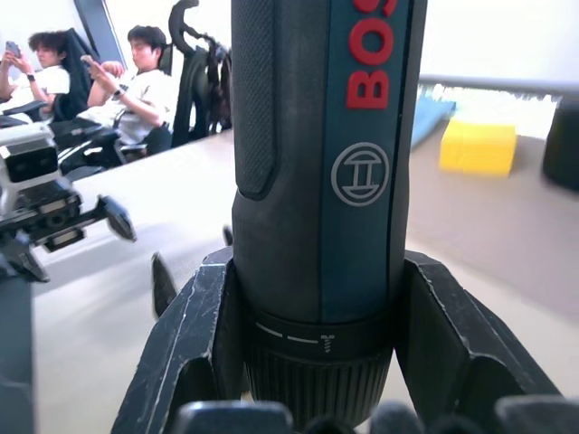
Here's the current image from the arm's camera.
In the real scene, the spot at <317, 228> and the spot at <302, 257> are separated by 0.006 metres, point to point.
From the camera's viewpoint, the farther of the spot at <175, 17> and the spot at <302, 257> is the spot at <175, 17>.
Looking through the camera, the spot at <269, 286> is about 0.071 metres away.
